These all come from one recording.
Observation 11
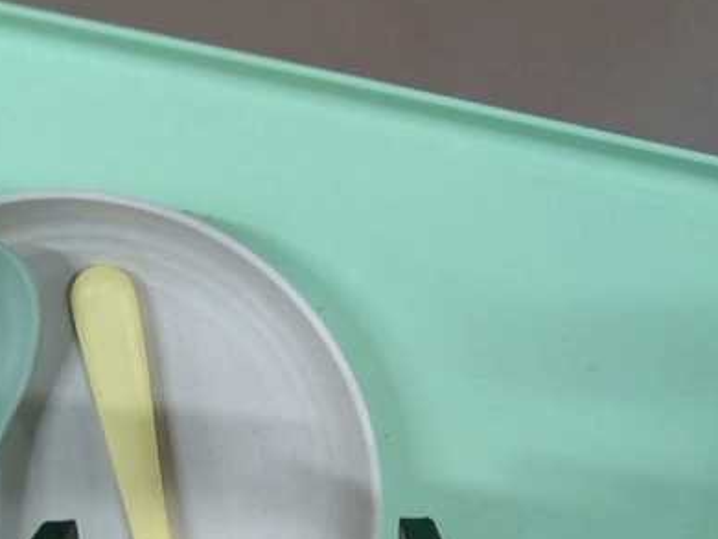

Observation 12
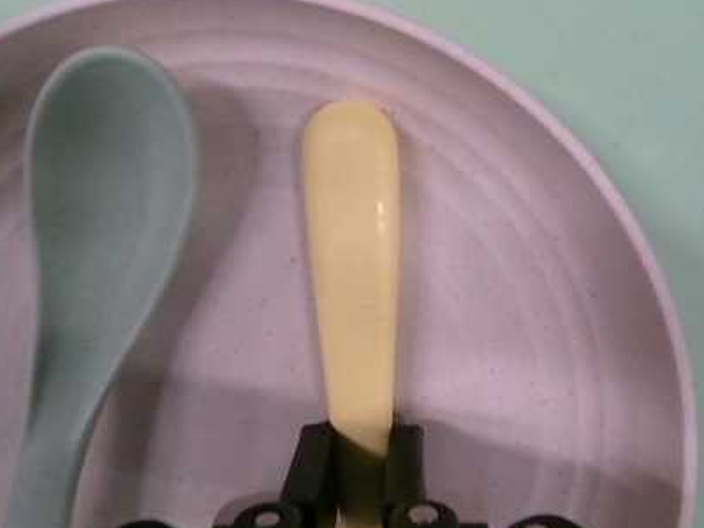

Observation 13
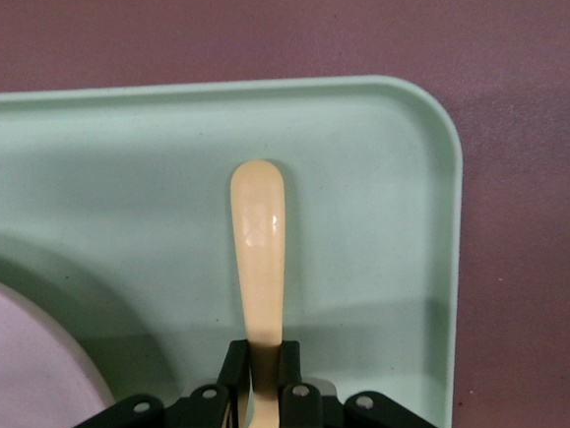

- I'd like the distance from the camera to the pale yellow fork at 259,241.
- 14.5cm
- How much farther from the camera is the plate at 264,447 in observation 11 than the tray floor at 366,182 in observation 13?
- 8.9cm
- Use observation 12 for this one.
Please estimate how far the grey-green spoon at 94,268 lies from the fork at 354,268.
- 5.6cm
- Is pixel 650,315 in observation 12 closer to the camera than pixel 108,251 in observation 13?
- yep
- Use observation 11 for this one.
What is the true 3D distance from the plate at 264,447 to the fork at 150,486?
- 4.1cm
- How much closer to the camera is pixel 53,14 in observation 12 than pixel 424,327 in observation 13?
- 2.6cm
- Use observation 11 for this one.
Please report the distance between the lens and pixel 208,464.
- 24.1cm
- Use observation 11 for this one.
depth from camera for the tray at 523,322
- 25.2cm
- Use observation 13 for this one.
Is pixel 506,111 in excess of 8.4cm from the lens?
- yep
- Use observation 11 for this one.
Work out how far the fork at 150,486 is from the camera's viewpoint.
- 23.2cm
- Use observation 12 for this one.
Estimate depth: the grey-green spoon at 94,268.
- 15.1cm
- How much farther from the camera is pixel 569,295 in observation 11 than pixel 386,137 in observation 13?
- 10.1cm
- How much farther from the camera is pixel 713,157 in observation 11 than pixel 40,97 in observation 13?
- 10.3cm
